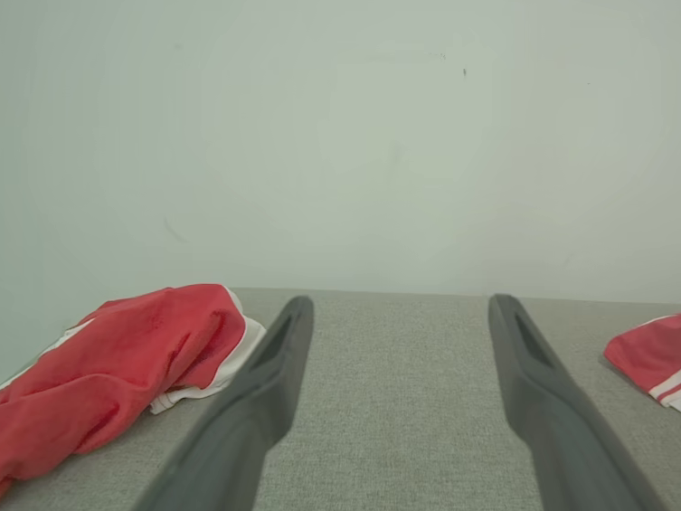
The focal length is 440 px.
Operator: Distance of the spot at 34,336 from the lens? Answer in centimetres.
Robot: The spot at 34,336 has a depth from the camera of 75.1 cm.
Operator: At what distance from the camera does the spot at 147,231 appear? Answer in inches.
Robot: The camera sees the spot at 147,231 at a depth of 26.7 in.
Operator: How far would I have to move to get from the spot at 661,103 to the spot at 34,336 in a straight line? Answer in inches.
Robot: Straight-line distance, the spot at 661,103 to the spot at 34,336: 39.7 in.
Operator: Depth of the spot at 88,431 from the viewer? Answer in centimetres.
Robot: The spot at 88,431 sits 27.3 cm from the camera.
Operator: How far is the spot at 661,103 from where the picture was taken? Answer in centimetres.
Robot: The spot at 661,103 lies at roughly 54.7 cm from the camera.
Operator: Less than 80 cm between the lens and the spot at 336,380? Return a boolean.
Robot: True
